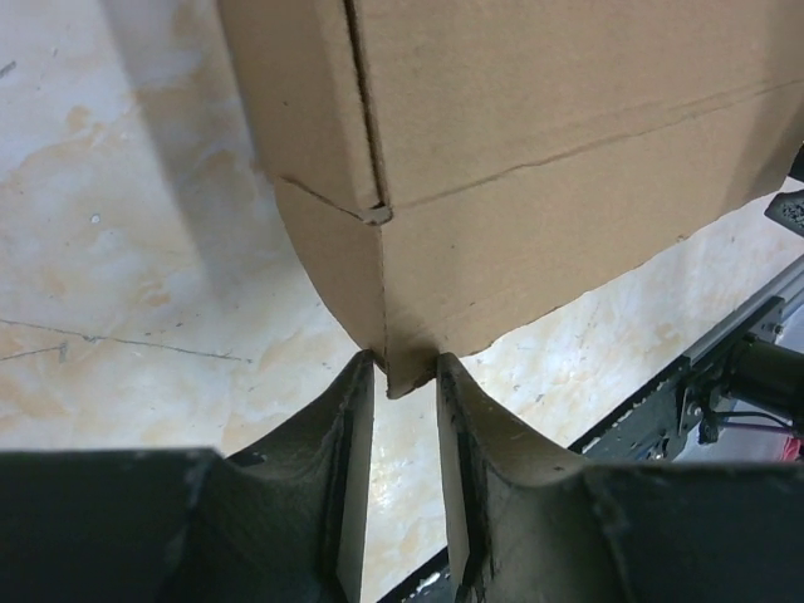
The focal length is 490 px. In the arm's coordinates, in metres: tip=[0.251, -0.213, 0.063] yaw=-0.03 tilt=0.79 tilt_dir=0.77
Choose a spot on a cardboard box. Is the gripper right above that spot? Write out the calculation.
Cardboard box: pixel (475, 160)
Going straight down, the gripper lands at: (411, 365)
Offset right in the image ≈ 0.005 m
Offset up in the image ≈ 0.060 m
Image right, in the arm's axes = (cos(yaw), sin(yaw)) = (cos(-0.03), sin(-0.03)) = (1.000, -0.030)
Image up, in the arm's axes = (-sin(yaw), cos(yaw)) = (0.030, 1.000)
Move = offset right × image right + offset up × image up = 0.005 × (1.000, -0.030) + 0.060 × (0.030, 1.000) = (0.007, 0.060) m
Target = tip + move = (0.251, -0.213) + (0.007, 0.060) = (0.258, -0.153) m
Distance to move = √(0.007² + 0.060²) = 0.060 m
Lined up (within 0.02 m)? 0.060 ≥ 0.02, so no
